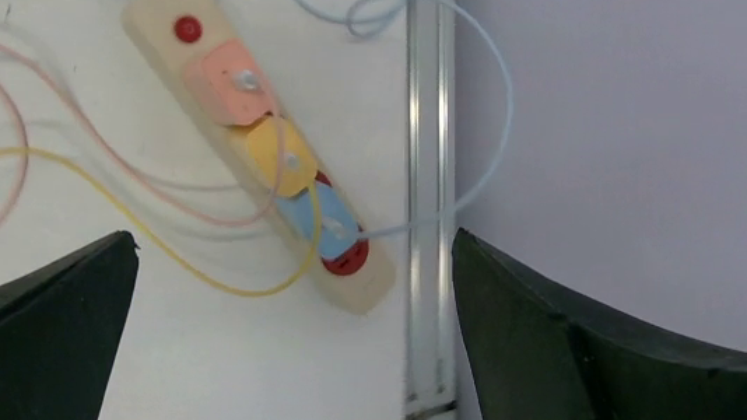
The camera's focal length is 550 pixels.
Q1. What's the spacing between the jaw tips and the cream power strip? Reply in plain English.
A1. About 7.7 in straight-line.

